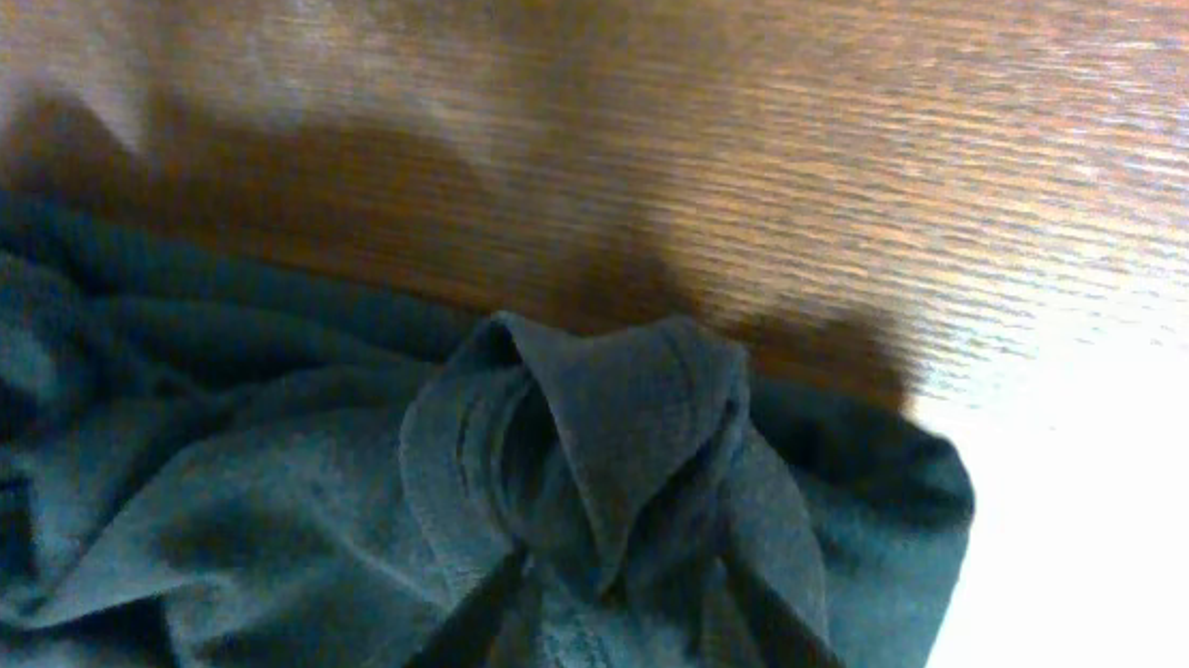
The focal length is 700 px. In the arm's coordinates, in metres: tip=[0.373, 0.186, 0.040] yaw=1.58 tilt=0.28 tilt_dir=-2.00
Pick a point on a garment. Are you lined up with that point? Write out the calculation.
Garment: pixel (583, 433)
Going straight down, the gripper lands at: (620, 588)
Error right in the picture ≈ -0.004 m
Error up in the picture ≈ 0.023 m
Picture right, in the arm's axes = (cos(yaw), sin(yaw)) = (cos(1.58), sin(1.58)) = (-0.009, 1.000)
Picture up, in the arm's axes = (-sin(yaw), cos(yaw)) = (-1.000, -0.009)
Move = error right × picture right + error up × picture up = -0.004 × (-0.009, 1.000) + 0.023 × (-1.000, -0.009) = (-0.023, -0.004) m
Target = tip + move = (0.373, 0.186) + (-0.023, -0.004) = (0.350, 0.182) m
Distance to move = √((-0.023)² + (-0.004)²) = 0.023 m
Lined up (within 0.02 m)? 0.023 ≥ 0.02, so no
